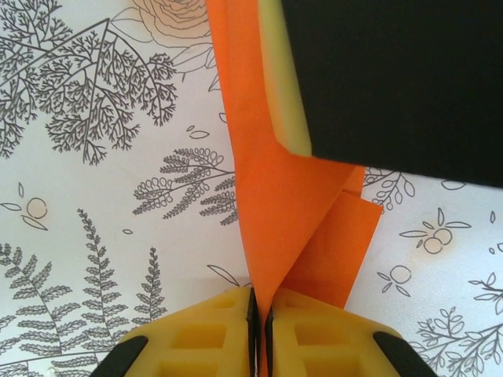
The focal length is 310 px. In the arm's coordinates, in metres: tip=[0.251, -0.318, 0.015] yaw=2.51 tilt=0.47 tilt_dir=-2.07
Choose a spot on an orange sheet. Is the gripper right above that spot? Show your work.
Orange sheet: at (306, 223)
Spot straight below the gripper: (260, 298)
Offset right in the image ≈ 0.012 m
Offset up in the image ≈ 0.026 m
Image right, in the arm's axes = (cos(yaw), sin(yaw)) = (cos(2.51), sin(2.51)) = (-0.807, 0.590)
Image up, in the arm's axes = (-sin(yaw), cos(yaw)) = (-0.590, -0.807)
Move = offset right * image right + offset up * image up = 0.012 * (-0.807, 0.590) + 0.026 * (-0.590, -0.807) = (-0.025, -0.014) m
Target = tip + move = (0.251, -0.318) + (-0.025, -0.014) = (0.226, -0.332) m
Distance to move = sqrt((-0.025)^2 + (-0.014)^2) = 0.029 m
Lined up (within 0.02 m)? 0.029 >= 0.02, so no
